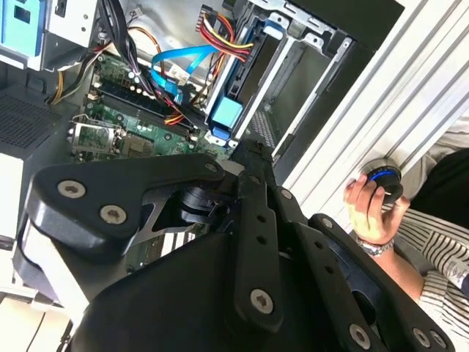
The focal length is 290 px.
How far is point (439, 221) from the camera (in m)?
0.742
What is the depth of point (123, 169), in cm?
8.7
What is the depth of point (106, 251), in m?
0.066
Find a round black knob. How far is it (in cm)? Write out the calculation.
Location: (383, 171)
Endpoints: (373, 160), (400, 197)
Size in pixels = √((400 − 373)² + (197 − 160)²) = 46 px
True size ≈ 7.5 cm
Depth = focal length × true size / size in pixels = 290 × 7.5 / 46 = 47.3 cm
